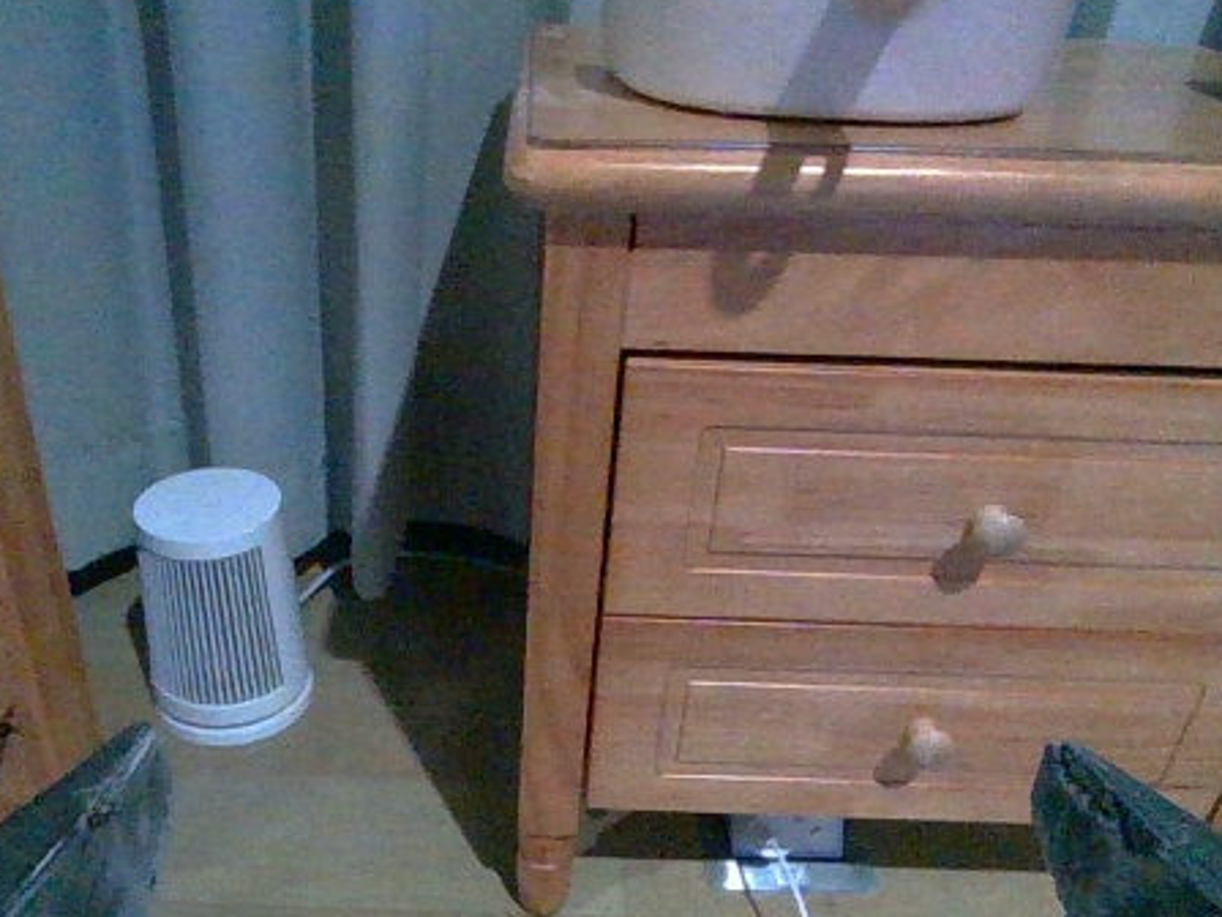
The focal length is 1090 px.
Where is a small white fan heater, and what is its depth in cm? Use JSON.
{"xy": [225, 601], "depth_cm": 80.8}
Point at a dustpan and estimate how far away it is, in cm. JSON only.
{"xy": [833, 36], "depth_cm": 45.5}
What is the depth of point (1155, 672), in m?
0.584
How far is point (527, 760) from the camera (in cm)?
63.8
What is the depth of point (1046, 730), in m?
0.610
